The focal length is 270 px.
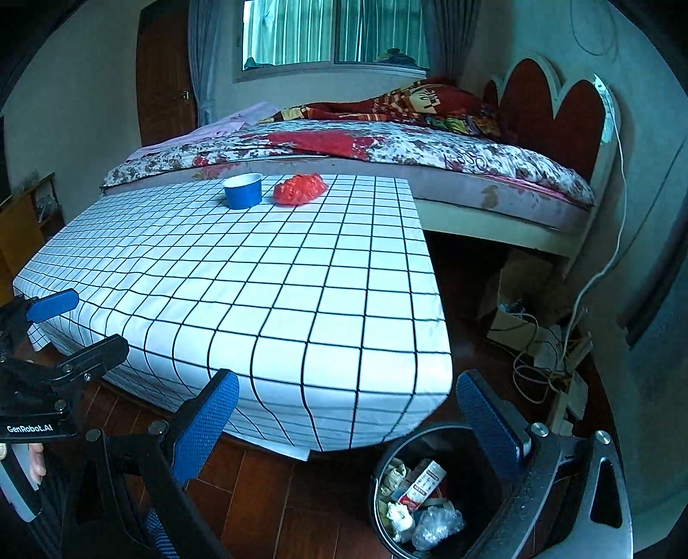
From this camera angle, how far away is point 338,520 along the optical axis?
15.99 inches

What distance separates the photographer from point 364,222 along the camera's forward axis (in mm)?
393

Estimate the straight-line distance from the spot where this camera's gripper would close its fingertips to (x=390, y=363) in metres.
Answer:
0.087

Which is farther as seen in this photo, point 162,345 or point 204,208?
point 204,208

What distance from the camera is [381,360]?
209mm

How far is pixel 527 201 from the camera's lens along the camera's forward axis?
2.036 ft

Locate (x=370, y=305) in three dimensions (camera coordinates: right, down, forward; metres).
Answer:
(0.024, 0.009, 0.256)

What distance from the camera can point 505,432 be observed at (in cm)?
6.4

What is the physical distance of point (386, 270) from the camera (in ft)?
0.987

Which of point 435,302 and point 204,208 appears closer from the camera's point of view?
point 435,302

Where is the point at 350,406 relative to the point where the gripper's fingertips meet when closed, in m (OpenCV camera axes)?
(0.003, 0.062, 0.093)

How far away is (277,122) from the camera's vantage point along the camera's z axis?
1128mm

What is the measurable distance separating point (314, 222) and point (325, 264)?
118mm

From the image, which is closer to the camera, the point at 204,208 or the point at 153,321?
the point at 153,321

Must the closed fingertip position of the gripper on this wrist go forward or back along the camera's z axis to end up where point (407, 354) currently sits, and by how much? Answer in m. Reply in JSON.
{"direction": "forward", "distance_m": 0.082}

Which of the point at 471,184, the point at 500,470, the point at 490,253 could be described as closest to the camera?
the point at 500,470

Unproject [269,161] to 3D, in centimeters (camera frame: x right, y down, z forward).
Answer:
(-21.2, -37.3, 64.3)

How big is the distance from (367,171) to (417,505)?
0.775 m

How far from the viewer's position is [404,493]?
0.382 m

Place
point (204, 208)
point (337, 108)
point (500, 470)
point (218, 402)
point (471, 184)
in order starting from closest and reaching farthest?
point (500, 470)
point (218, 402)
point (204, 208)
point (471, 184)
point (337, 108)

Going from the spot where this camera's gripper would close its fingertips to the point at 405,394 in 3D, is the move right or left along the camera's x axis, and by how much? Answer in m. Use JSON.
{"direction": "right", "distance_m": 0.047}

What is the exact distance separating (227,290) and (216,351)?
84mm

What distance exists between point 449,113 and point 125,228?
4.810ft

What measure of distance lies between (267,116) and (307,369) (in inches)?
65.32

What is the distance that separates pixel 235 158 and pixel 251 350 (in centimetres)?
66.7

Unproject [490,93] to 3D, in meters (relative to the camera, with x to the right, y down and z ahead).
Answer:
(1.008, -1.414, 1.228)

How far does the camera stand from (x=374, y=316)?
9.63 inches
